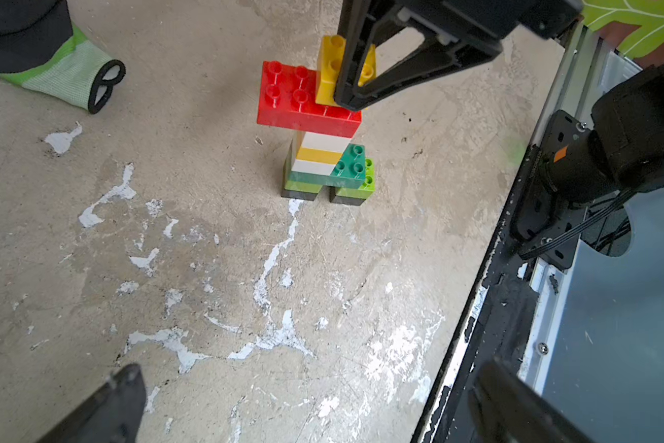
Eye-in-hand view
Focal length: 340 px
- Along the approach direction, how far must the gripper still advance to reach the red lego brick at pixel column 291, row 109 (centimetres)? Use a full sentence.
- The gripper's remaining advance to be level with the red lego brick at pixel column 291, row 109 is 14.0cm.
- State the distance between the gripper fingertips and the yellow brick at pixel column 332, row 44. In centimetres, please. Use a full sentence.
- Right now, the yellow brick at pixel column 332, row 44 is 15.9cm from the gripper tips.
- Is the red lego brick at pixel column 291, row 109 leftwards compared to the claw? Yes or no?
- yes
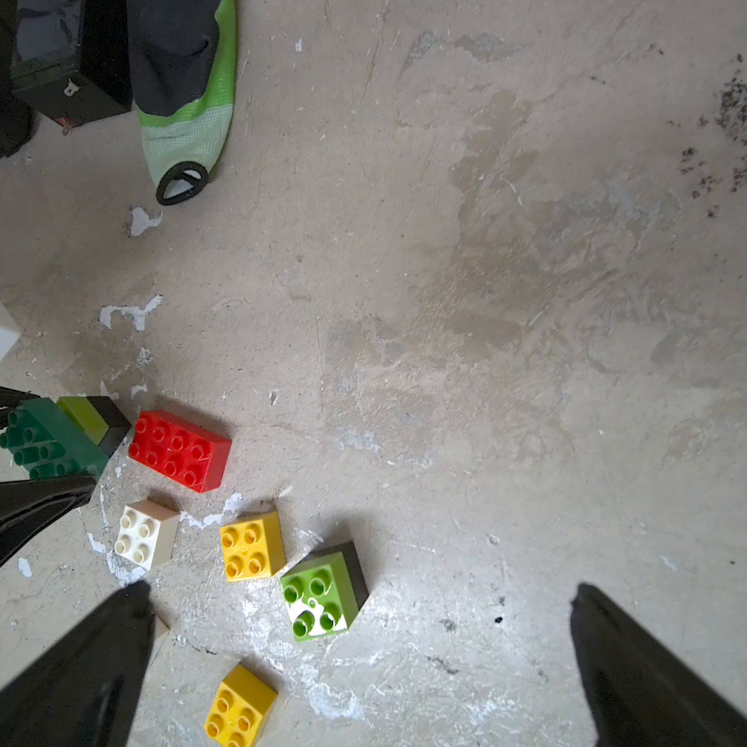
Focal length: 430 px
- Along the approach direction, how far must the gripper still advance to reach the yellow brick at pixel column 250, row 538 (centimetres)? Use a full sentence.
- The gripper's remaining advance to be level with the yellow brick at pixel column 250, row 538 is 12.8cm.
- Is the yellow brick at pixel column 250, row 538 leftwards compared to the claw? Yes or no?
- yes
